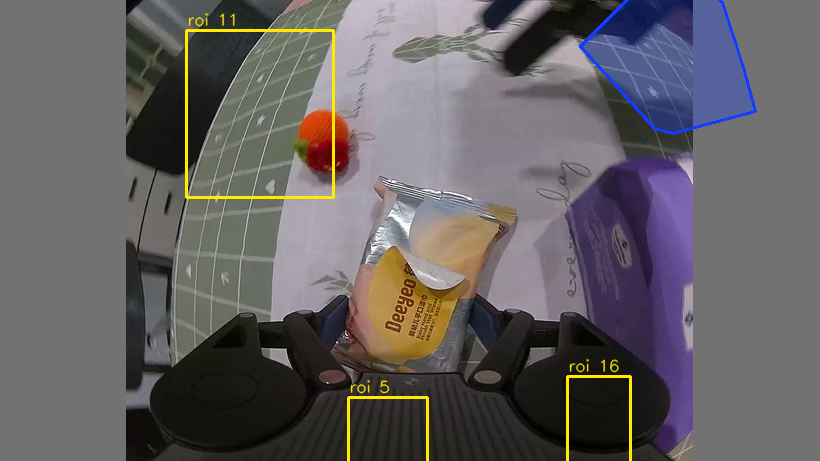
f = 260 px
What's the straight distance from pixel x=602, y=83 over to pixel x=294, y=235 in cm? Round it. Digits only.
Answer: 29
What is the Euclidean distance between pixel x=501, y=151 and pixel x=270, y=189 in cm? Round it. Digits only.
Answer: 19
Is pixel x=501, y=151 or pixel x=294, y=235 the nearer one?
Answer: pixel x=501, y=151
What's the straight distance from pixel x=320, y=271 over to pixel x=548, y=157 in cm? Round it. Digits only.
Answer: 18
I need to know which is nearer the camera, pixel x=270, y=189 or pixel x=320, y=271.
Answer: pixel x=320, y=271
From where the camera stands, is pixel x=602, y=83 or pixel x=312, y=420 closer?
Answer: pixel x=312, y=420
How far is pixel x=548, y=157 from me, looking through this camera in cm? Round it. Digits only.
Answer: 16
